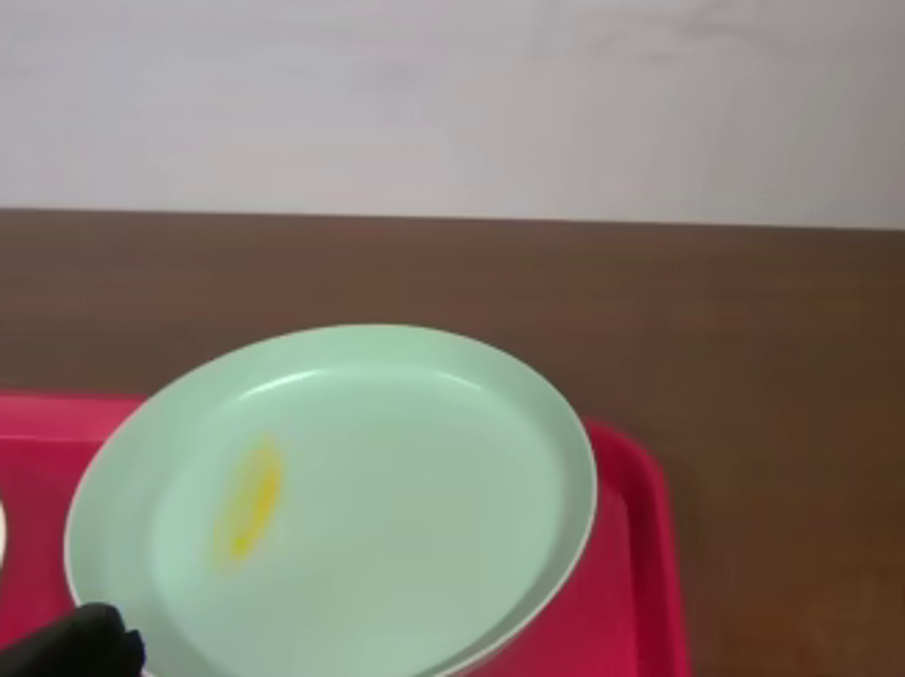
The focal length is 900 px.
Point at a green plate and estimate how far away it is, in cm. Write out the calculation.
Position in the image: (412, 559)
Edges: (67, 573), (592, 468)
Size in pixels = √((592 − 67)² + (573 − 468)²) = 535 px
True size ≈ 18.5 cm
Depth = focal length × true size / size in pixels = 900 × 18.5 / 535 = 31.1 cm
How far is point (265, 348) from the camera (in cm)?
39.3
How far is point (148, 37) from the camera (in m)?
0.56
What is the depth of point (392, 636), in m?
0.30
